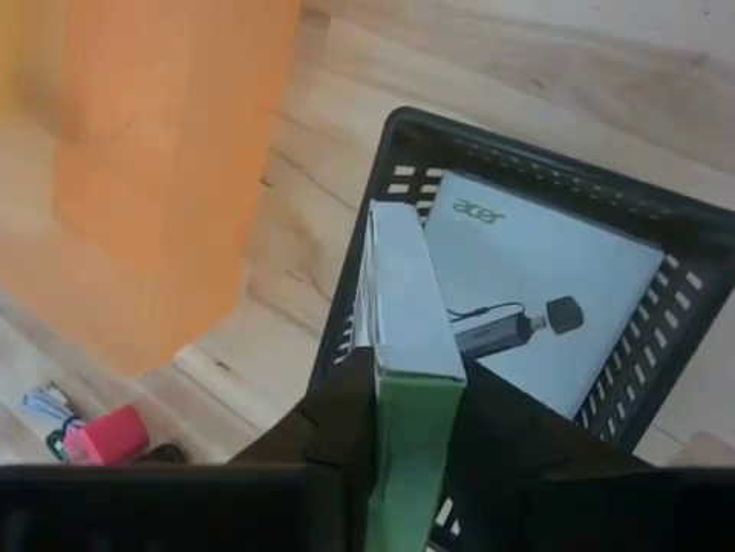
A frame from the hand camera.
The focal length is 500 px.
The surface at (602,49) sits 0.186 m from the camera.
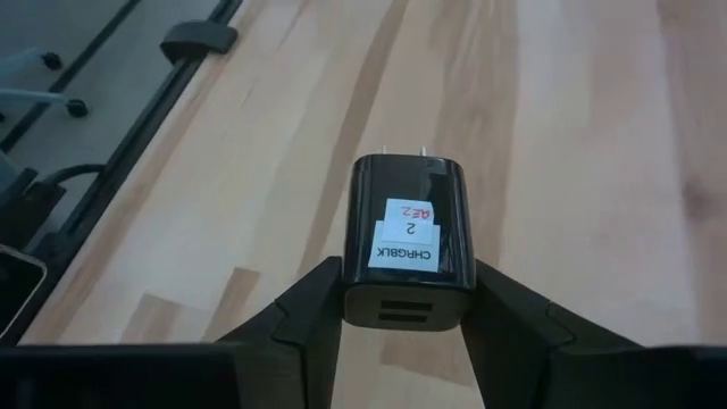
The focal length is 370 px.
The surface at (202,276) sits 0.199 m from the camera.
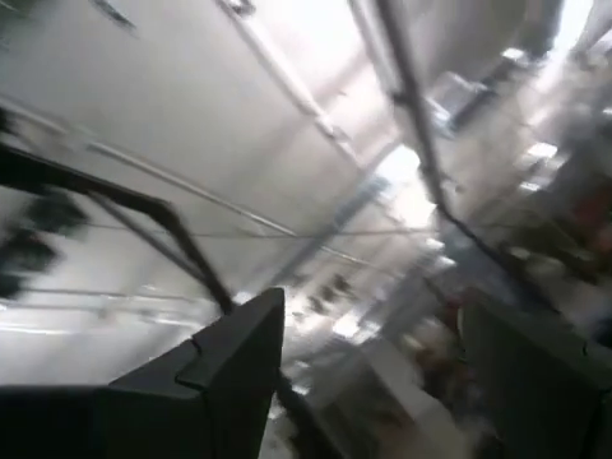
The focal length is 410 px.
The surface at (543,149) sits 4.182 m from the camera.
